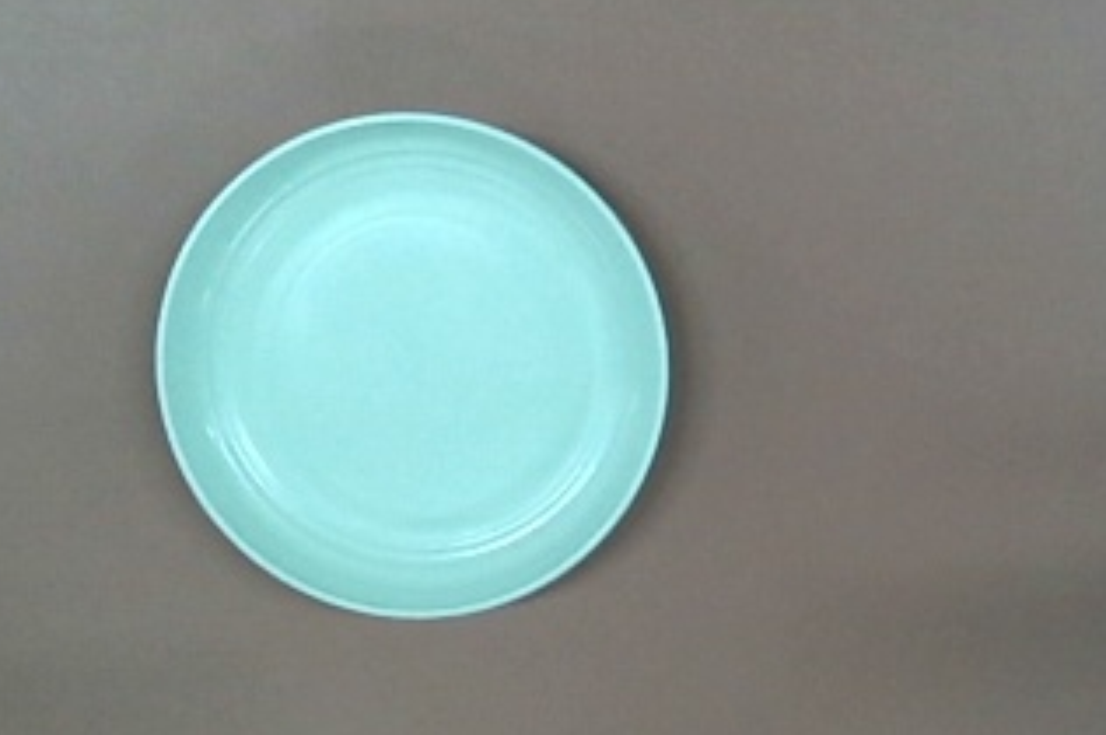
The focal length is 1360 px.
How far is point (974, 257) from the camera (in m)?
0.54
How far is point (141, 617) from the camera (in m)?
0.57
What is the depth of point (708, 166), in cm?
53.6
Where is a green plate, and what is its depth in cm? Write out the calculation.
Pixel: (411, 365)
Opposite edges: (155, 365), (670, 365)
Apparent span = 670 - 155 = 515 px
True span ≈ 20.0 cm
Depth = focal length · true span / apparent span = 1360 · 20.0 / 515 = 52.8 cm
